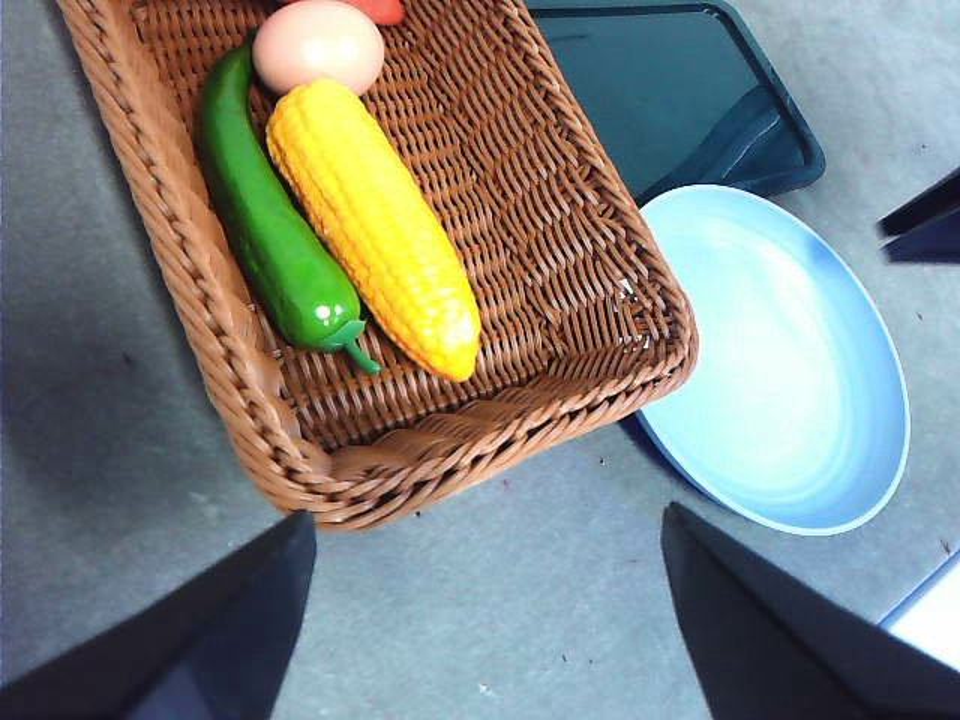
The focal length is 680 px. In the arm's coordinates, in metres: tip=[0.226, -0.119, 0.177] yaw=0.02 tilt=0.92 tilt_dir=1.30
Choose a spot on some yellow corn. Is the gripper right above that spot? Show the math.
Yellow corn: at (377, 225)
Spot straight below the gripper: (341, 640)
Error right in the picture ≈ -0.012 m, ignoring height (the point only appears right of the landing spot because of the viewpoint)
Error up in the picture ≈ 0.144 m
Picture right, in the arm's axes = (cos(yaw), sin(yaw)) = (cos(0.02), sin(0.02)) = (1.000, 0.020)
Picture up, in the arm's axes = (-sin(yaw), cos(yaw)) = (-0.020, 1.000)
Move = error right × picture right + error up × picture up = -0.012 × (1.000, 0.020) + 0.144 × (-0.020, 1.000) = (-0.015, 0.144) m
Goal = tip + move = (0.226, -0.119) + (-0.015, 0.144) = (0.211, 0.025) m
Distance to move = √((-0.015)² + 0.144²) = 0.145 m
Lined up (within 0.02 m)? 0.145 ≥ 0.02, so no
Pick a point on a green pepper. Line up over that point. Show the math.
Green pepper: at (272, 225)
Spot straight below the gripper: (341, 640)
Error right in the picture ≈ -0.051 m
Error up in the picture ≈ 0.144 m
Picture right, in the arm's axes = (cos(yaw), sin(yaw)) = (cos(0.02), sin(0.02)) = (1.000, 0.020)
Picture up, in the arm's axes = (-sin(yaw), cos(yaw)) = (-0.020, 1.000)
Move = error right × picture right + error up × picture up = -0.051 × (1.000, 0.020) + 0.144 × (-0.020, 1.000) = (-0.054, 0.143) m
Goal = tip + move = (0.226, -0.119) + (-0.054, 0.143) = (0.172, 0.024) m
Distance to move = √((-0.054)² + 0.143²) = 0.153 m
Lined up to begin with (within 0.02 m)? 0.153 ≥ 0.02, so no
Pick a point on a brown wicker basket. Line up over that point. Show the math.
Brown wicker basket: at (600, 225)
Spot straight below the gripper: (341, 640)
Error right in the picture ≈ 0.092 m
Error up in the picture ≈ 0.177 m
Picture right, in the arm's axes = (cos(yaw), sin(yaw)) = (cos(0.02), sin(0.02)) = (1.000, 0.020)
Picture up, in the arm's axes = (-sin(yaw), cos(yaw)) = (-0.020, 1.000)
Move = error right × picture right + error up × picture up = 0.092 × (1.000, 0.020) + 0.177 × (-0.020, 1.000) = (0.088, 0.179) m
Goal = tip + move = (0.226, -0.119) + (0.088, 0.179) = (0.314, 0.060) m
Distance to move = √(0.088² + 0.179²) = 0.199 m
Lined up to begin with (within 0.02 m)? 0.199 ≥ 0.02, so no
